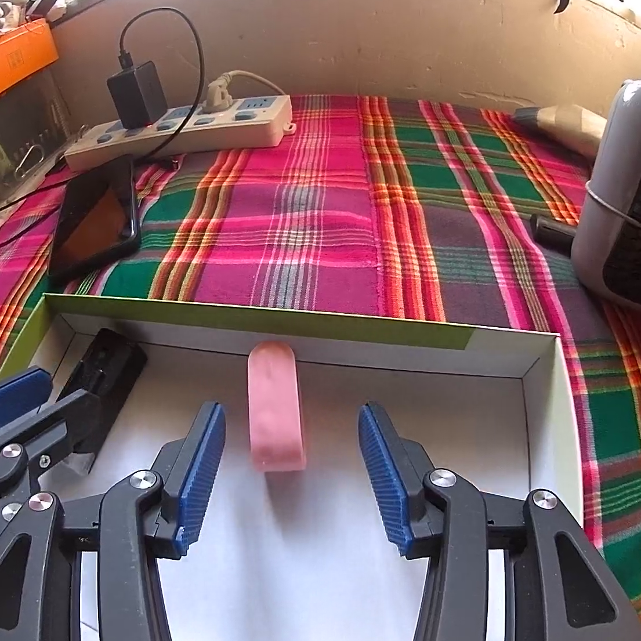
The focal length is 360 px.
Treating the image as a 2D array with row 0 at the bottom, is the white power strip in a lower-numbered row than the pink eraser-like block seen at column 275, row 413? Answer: no
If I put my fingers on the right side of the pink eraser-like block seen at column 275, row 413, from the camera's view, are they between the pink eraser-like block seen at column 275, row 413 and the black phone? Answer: no
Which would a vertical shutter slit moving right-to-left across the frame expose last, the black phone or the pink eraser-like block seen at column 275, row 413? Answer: the black phone
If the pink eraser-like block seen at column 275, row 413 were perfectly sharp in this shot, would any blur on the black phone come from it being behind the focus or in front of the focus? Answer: behind the focus
